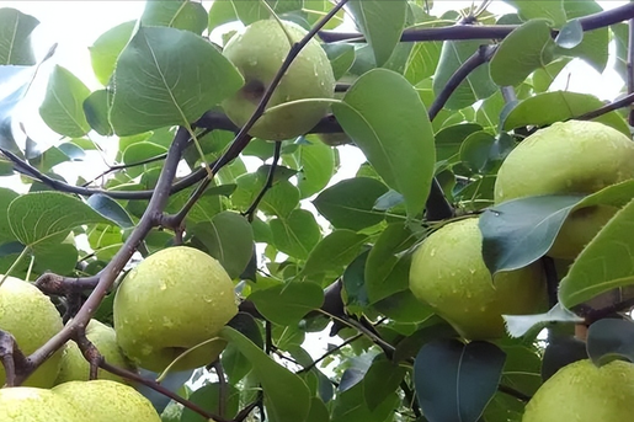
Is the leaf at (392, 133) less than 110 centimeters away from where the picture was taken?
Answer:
yes
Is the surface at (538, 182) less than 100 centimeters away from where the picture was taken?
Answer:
yes
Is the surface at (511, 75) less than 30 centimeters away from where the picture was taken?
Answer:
no
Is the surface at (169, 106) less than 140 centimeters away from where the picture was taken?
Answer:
yes
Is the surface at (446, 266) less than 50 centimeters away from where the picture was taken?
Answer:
no
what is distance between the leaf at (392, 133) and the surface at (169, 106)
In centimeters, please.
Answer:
14.4
